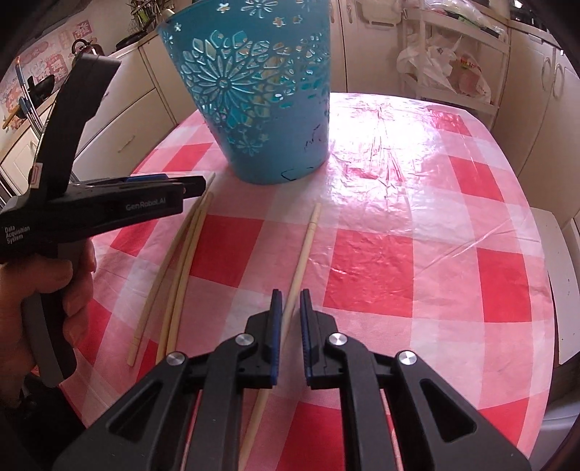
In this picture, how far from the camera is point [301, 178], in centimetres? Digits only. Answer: 18.8
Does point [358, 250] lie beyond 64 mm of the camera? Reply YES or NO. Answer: YES
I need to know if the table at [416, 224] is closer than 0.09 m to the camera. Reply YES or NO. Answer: NO
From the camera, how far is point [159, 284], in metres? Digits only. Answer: 0.150
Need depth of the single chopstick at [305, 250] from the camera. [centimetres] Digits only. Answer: 14.9
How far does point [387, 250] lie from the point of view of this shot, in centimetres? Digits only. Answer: 13.9
